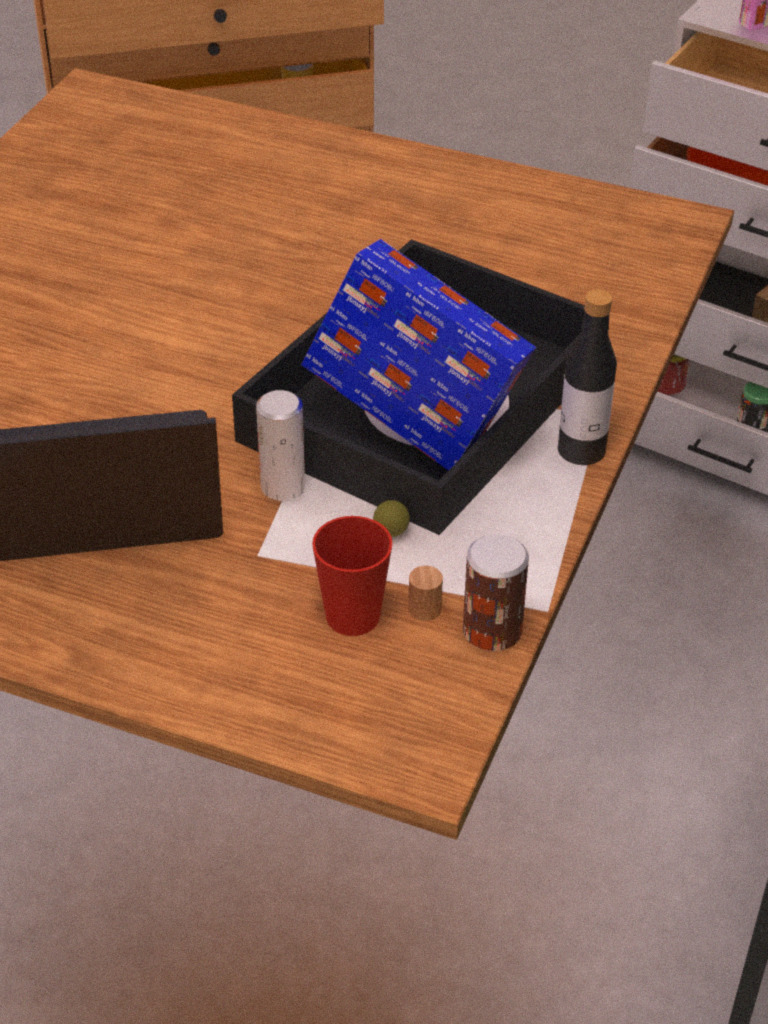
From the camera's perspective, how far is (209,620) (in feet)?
6.320

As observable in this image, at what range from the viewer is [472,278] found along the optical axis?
2.304m

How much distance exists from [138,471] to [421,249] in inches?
24.32

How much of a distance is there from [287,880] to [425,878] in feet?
0.726

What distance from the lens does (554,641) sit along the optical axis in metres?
3.152

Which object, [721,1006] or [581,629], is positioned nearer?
[721,1006]

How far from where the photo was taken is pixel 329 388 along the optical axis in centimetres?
221.8

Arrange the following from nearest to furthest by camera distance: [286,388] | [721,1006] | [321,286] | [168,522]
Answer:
[168,522]
[286,388]
[321,286]
[721,1006]

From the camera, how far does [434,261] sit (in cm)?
232.6

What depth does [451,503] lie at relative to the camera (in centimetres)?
201.9

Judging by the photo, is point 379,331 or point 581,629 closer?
point 379,331

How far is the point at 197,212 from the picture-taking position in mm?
2518

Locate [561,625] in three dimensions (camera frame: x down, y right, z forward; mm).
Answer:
(209, 327, 3182)

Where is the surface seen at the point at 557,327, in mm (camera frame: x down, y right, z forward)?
(-242, 228, 2269)

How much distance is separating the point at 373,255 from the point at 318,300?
366 mm

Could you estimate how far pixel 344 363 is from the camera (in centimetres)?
206.4

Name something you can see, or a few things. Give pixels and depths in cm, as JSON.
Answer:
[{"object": "bottle", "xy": [588, 386], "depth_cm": 203.4}, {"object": "can", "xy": [495, 592], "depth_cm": 182.7}]

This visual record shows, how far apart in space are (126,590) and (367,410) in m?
0.363
